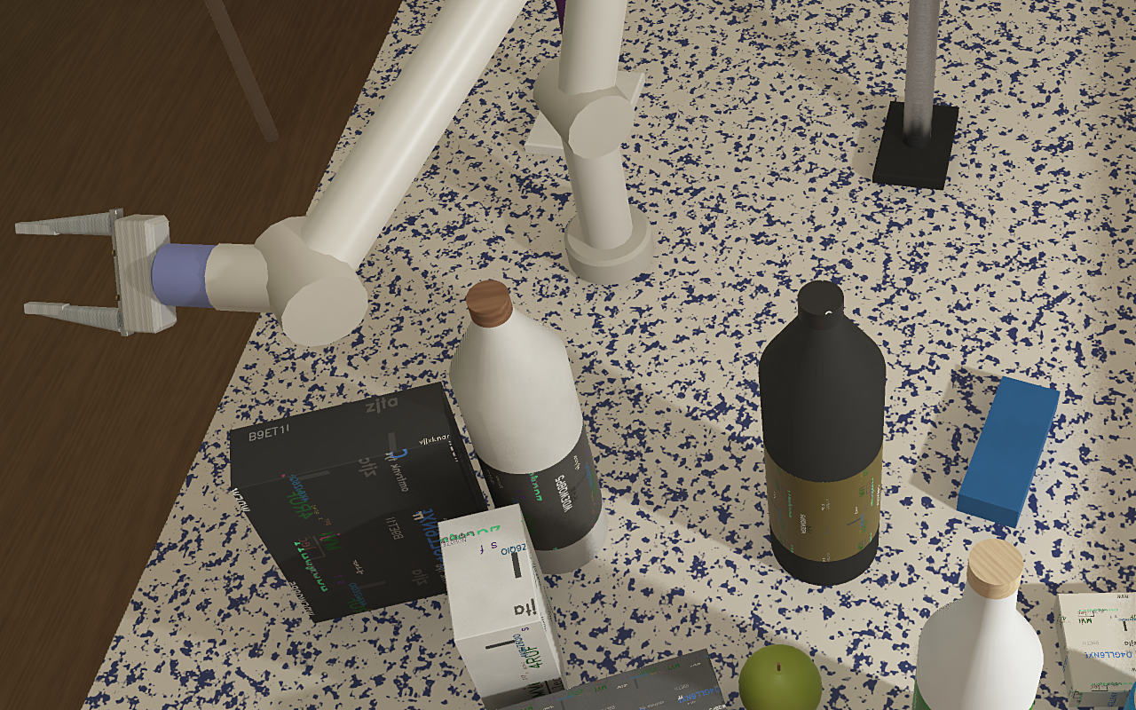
### What distance is the box at x=500, y=607 from the camera at? Use a full sentence.
The box at x=500, y=607 is at a depth of 996 millimetres.

### Need depth of the spot at x=796, y=486 from the camera. Use a full sentence.
The distance between the lens and the spot at x=796, y=486 is 1033 millimetres.

### The bottle at x=823, y=440 further away than the block at x=1008, y=452? (Y/N)
N

### Camera distance of the spot at x=984, y=501? Use a full sentence.
Seen from the camera, the spot at x=984, y=501 lies at a depth of 1134 millimetres.

### From where this photo was taken, how far away is the spot at x=19, y=35? Use a full sentence.
The spot at x=19, y=35 sits 3061 millimetres from the camera.

### Given the spot at x=608, y=264 and the spot at x=61, y=278, return the one farther from the camera. Use a full sentence.
Of the spot at x=608, y=264 and the spot at x=61, y=278, the one sitting further away is the spot at x=61, y=278.

